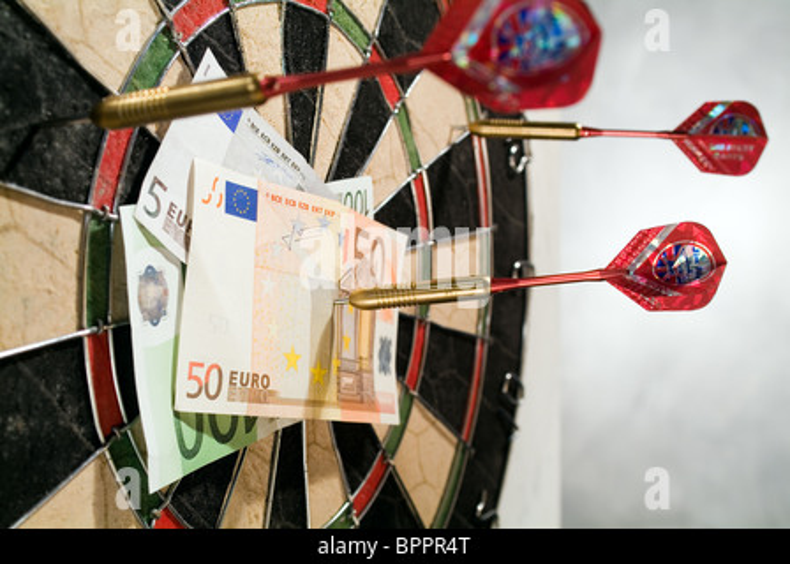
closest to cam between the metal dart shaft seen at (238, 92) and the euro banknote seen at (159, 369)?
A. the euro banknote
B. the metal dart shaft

B. the metal dart shaft

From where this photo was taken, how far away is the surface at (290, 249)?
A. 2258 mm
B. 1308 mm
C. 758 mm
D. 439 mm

D. 439 mm

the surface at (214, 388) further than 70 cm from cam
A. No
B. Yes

A. No

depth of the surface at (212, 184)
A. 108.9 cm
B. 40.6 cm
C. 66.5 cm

B. 40.6 cm

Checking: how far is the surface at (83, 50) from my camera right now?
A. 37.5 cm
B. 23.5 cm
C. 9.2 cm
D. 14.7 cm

A. 37.5 cm

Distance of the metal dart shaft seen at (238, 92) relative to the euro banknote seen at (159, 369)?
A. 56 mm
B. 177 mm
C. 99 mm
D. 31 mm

C. 99 mm

